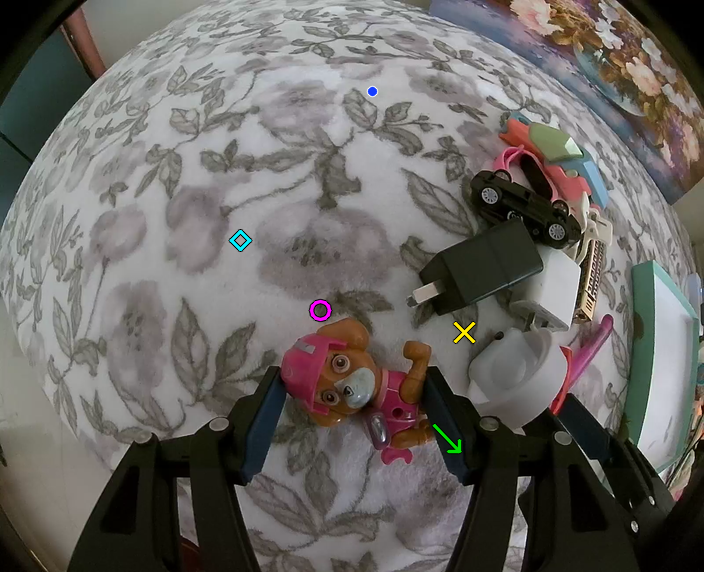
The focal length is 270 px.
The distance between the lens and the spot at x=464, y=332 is 13.9 cm.
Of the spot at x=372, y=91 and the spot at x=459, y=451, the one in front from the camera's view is the spot at x=459, y=451.
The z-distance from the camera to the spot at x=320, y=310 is 13.6 cm.
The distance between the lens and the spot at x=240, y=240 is 13.9 cm.
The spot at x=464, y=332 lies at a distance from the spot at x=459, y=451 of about 8.2 cm.
